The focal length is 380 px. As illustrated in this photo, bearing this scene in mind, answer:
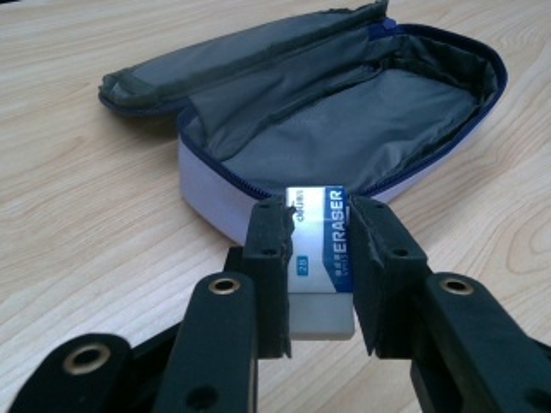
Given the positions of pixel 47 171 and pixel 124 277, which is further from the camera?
pixel 47 171

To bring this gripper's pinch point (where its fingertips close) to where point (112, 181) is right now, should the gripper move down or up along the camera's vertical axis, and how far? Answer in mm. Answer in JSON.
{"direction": "up", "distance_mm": 22}

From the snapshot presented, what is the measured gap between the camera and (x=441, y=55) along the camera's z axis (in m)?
0.28

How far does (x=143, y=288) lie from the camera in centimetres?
18.0

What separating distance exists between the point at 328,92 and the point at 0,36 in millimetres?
287

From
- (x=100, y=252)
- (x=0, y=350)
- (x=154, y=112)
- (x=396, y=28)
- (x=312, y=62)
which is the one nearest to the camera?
(x=0, y=350)

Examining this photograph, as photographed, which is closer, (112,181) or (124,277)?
(124,277)

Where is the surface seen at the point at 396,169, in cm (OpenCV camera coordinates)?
(6.9, -2.1, 21.0)

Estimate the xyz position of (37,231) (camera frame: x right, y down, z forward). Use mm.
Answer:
(-126, 13, 198)

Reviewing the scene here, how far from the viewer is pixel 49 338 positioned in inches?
6.42

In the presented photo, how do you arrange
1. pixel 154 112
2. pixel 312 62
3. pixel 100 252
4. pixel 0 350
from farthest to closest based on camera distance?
pixel 312 62 > pixel 154 112 > pixel 100 252 > pixel 0 350

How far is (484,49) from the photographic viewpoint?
0.24 metres

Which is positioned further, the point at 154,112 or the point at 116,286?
the point at 154,112

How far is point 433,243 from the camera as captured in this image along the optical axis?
20.3 cm

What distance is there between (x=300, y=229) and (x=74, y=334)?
0.394 feet

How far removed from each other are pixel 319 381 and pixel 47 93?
0.890 ft

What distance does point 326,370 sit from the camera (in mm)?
159

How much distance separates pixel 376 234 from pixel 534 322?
5.72 inches

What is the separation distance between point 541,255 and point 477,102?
0.361 ft

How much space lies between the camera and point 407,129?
0.24 m

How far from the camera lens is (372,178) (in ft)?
0.68

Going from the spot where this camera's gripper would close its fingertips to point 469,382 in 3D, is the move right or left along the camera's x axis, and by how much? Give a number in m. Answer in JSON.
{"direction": "right", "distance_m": 0.017}

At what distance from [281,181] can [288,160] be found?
0.02m

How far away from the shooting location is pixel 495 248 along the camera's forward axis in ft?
0.67

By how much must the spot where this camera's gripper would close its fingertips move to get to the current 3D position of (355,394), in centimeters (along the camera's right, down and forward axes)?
(2.2, 7.1, 4.0)

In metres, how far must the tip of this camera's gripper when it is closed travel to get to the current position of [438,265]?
0.11

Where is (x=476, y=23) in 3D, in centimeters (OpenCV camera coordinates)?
(20.9, -19.2, 38.4)
